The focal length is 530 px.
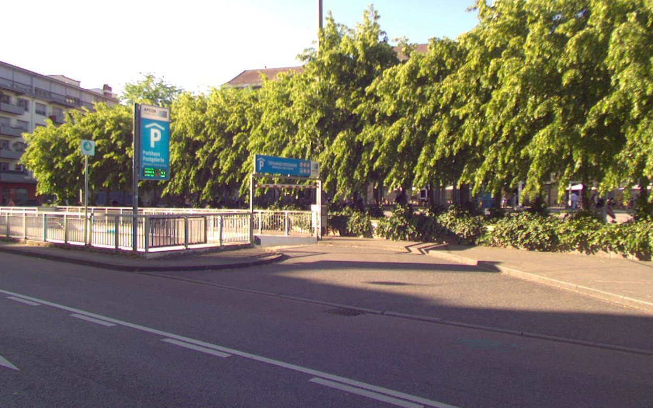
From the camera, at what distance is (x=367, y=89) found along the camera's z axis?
1873 cm

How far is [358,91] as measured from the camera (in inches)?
760

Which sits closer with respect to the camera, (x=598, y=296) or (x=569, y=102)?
(x=598, y=296)

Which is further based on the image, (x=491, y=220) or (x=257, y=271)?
(x=491, y=220)

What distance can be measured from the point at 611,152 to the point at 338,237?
10.3 meters

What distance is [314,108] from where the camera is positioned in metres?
19.8

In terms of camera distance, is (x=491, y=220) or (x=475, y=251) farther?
(x=491, y=220)

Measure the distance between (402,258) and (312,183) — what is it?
7.62 metres

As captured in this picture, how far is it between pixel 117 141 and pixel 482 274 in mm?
26809

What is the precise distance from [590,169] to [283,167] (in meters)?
8.81

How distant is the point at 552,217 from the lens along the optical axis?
15629 mm

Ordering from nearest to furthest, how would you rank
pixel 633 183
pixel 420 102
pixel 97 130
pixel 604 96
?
pixel 633 183 → pixel 604 96 → pixel 420 102 → pixel 97 130

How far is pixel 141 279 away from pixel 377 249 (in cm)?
876

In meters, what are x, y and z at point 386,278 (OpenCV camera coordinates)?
(1.17, 1.45, 10.74)

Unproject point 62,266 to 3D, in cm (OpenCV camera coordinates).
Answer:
(-661, 153, 1259)

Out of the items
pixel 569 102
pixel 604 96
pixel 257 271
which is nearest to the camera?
pixel 257 271

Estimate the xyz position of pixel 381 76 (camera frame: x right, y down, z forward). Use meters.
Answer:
(1.91, -4.43, 18.85)

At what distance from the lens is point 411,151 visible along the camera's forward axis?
17464mm

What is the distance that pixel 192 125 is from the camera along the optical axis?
28215mm

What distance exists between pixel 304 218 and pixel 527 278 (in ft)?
42.8

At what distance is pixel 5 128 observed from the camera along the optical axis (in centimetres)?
6256

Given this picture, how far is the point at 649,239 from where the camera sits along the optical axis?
12938 mm

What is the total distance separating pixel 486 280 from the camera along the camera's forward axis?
35.1ft
